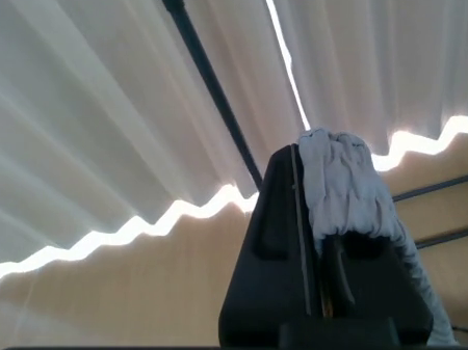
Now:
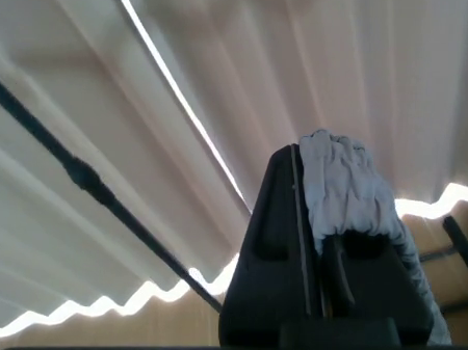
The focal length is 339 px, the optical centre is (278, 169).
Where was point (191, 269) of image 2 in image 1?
[226, 186]
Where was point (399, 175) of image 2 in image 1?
[466, 76]
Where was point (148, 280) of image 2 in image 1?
[178, 199]
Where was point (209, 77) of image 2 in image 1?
out of view
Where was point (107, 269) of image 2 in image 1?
[139, 184]
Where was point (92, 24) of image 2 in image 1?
out of view
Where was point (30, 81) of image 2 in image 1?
out of view
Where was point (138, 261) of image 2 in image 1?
[174, 174]
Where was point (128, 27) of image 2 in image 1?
out of view
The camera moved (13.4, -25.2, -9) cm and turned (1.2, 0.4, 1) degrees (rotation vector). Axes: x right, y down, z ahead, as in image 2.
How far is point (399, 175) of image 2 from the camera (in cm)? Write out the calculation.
In image 1: (466, 76)
Lens distortion: small
Corrected for the turn = (466, 76) rotated by (-1.2, -0.4, -1) degrees = (460, 81)
Parallax in y = 81 - 175 = -94 px
Pixels from centre = 81 - 169 = -88 px
Depth = (focal length · move down - pixels from centre · move ahead) / parallax = (339 · (-25.2) - (-88) · (-9)) / (-94) = (-8542.8 - 792) / (-94) = -9334.8 / (-94) = 99.3 cm
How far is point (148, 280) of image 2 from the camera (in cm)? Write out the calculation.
In image 1: (178, 199)
Lens distortion: small
Corrected for the turn = (178, 199) rotated by (-1.2, -0.4, -1) degrees = (176, 208)
Parallax in y = 208 - 280 = -72 px
Pixels from centre = 208 - 169 = 39 px
Depth = (focal length · move down - pixels from centre · move ahead) / parallax = (339 · (-25.2) - 39 · (-9)) / (-72) = (-8542.8 - (-351)) / (-72) = -8191.8 / (-72) = 113.8 cm
